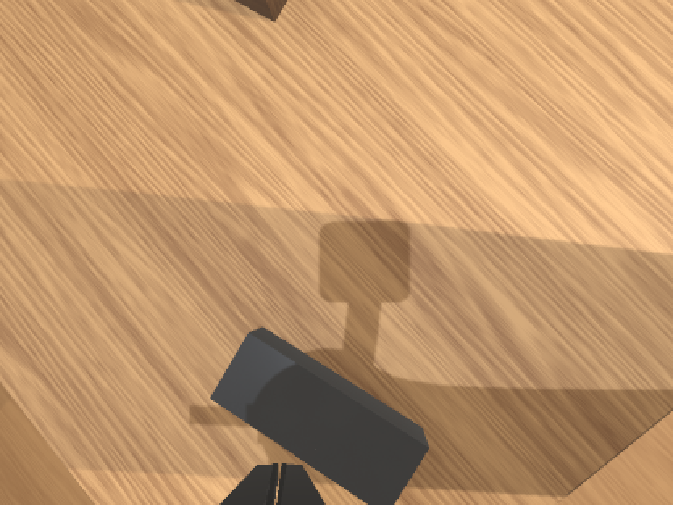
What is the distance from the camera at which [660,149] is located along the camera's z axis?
205 mm

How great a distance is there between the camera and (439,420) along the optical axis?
0.205 m

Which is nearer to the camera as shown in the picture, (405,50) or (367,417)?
(367,417)

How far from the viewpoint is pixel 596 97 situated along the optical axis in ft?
0.685

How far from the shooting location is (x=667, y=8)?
0.209 metres

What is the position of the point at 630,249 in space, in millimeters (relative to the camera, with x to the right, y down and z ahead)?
(131, -1, 203)

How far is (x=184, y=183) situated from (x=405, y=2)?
5.57 inches

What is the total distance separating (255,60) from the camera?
0.224 meters

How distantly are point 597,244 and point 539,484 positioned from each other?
4.44 inches

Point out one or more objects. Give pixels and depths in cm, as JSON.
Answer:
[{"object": "block", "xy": [321, 418], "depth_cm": 18.4}]

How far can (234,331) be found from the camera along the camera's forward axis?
216 millimetres

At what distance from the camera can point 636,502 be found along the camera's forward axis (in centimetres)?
79.3

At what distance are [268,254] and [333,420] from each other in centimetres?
8.5

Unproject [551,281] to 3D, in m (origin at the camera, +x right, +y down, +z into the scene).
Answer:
(0.098, 0.014, 0.205)

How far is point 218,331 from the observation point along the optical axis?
0.710 feet

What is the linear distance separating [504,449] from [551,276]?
0.271 feet
